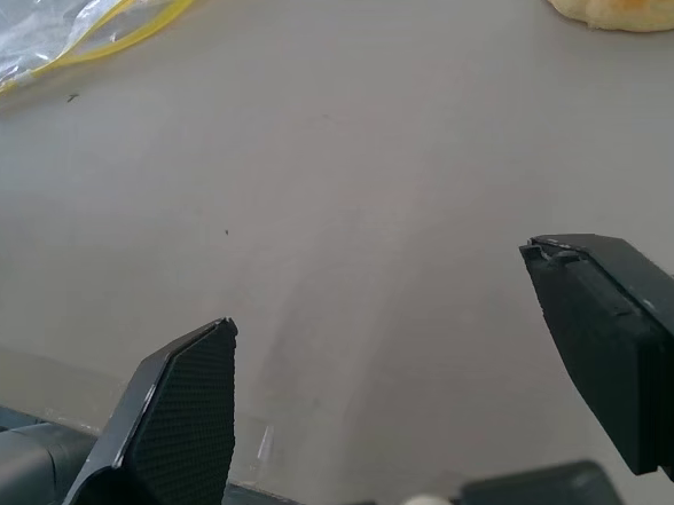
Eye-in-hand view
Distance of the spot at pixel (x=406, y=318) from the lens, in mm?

About 143 millimeters from the camera.

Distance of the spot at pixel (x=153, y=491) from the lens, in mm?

About 63 millimeters from the camera.

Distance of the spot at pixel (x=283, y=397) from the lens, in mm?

About 142 millimeters from the camera.

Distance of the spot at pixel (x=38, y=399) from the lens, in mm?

About 154 millimeters from the camera.

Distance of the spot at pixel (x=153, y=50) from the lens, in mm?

About 239 millimeters from the camera.

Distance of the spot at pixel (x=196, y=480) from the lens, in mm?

About 75 millimeters from the camera.

